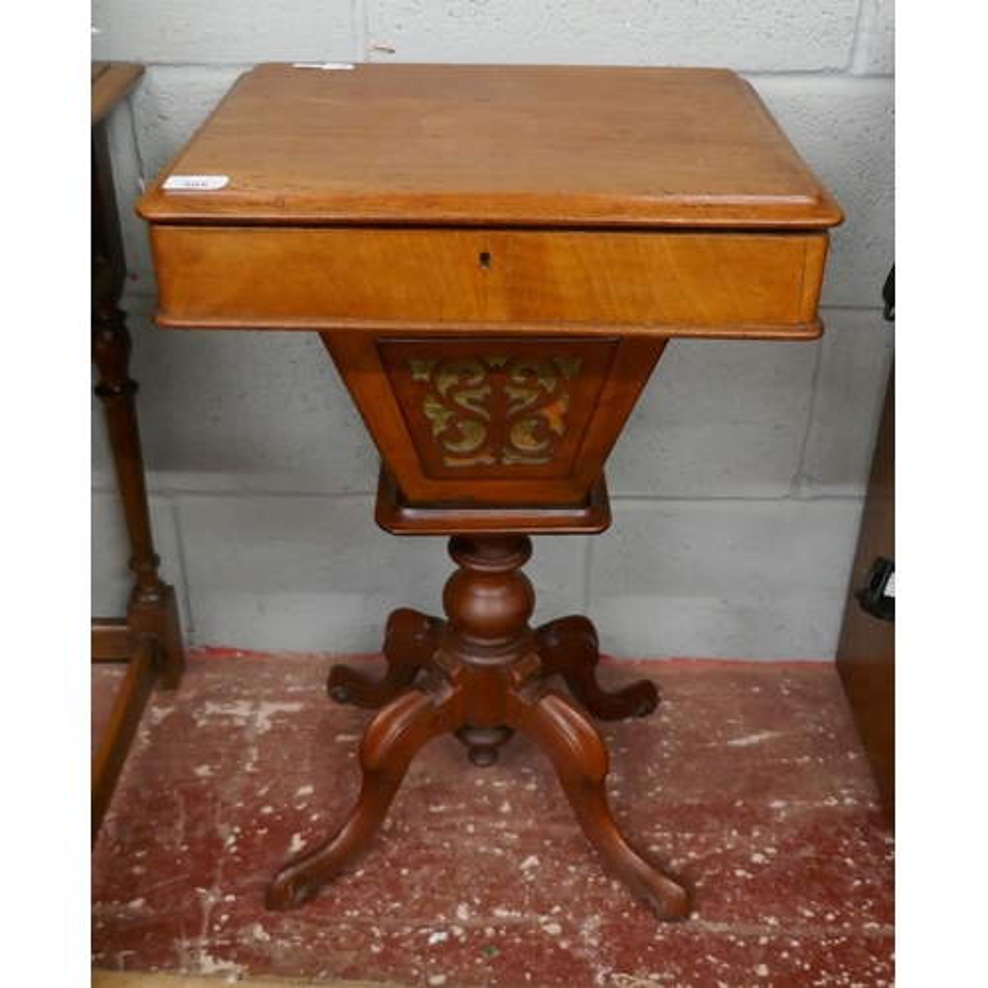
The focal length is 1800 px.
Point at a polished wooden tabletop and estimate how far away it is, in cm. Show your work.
Position in the image: (496, 153)
Opposite edges: (188, 147), (811, 170)
Size in pixels = √((811 - 188)² + (170 - 147)²) = 623 px
True size ≈ 49.7 cm
Depth = focal length × true size / size in pixels = 1800 × 49.7 / 623 = 143.6 cm
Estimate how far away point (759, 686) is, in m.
2.130
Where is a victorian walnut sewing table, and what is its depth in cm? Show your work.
Position in the image: (489, 344)
Opposite edges: (489, 759), (494, 66)
Size in pixels = √((494 - 489)² + (759 - 66)²) = 693 px
True size ≈ 56.1 cm
Depth = focal length × true size / size in pixels = 1800 × 56.1 / 693 = 145.7 cm
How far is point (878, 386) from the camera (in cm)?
197.2
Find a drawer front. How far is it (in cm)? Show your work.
Position in the image: (491, 281)
Opposite edges: (159, 275), (817, 287)
Size in pixels = √((817 - 159)² + (287 - 275)²) = 658 px
True size ≈ 50.0 cm
Depth = focal length × true size / size in pixels = 1800 × 50.0 / 658 = 136.8 cm
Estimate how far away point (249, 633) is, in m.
2.152
